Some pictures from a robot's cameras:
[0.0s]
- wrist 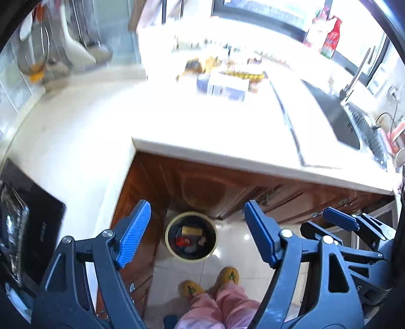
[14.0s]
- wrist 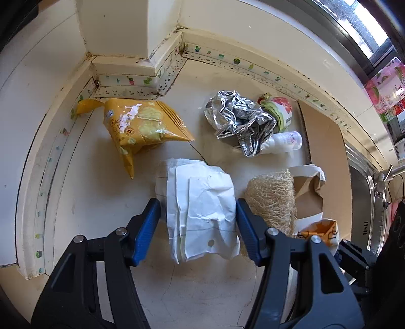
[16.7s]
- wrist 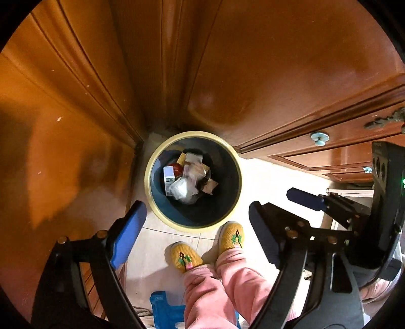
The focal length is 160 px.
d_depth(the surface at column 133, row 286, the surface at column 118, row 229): 43.6 cm
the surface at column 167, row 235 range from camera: 57.0 cm
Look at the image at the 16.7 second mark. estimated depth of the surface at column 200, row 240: 59.0 cm
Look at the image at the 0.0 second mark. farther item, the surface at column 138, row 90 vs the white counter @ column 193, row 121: The surface at column 138, row 90
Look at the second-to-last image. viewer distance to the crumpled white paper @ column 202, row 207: 9.8 cm
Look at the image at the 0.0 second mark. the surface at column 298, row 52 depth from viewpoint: 51.3 cm
